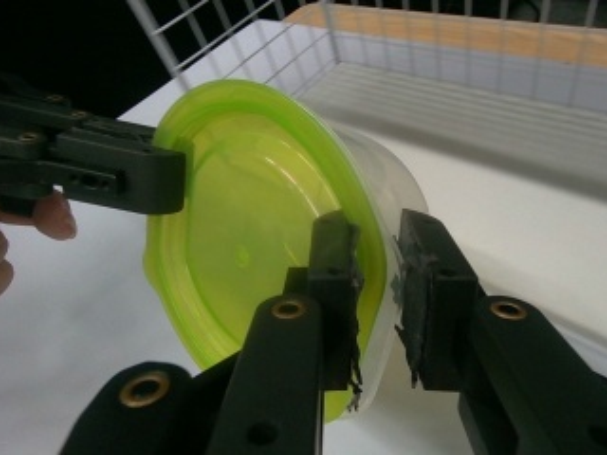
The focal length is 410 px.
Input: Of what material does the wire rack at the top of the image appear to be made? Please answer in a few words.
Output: Apparently white-coated metal wire
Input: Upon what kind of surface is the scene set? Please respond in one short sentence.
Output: The scene is set on a plain white surface.
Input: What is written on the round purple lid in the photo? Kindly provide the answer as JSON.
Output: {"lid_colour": "lime green, not purple", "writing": "none legible"}
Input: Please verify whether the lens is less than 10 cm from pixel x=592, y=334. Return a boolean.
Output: false
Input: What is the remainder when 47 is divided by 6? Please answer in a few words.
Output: The remainder is 5
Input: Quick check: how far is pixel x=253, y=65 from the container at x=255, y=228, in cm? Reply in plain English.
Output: Somewhere around 38.4 cm.
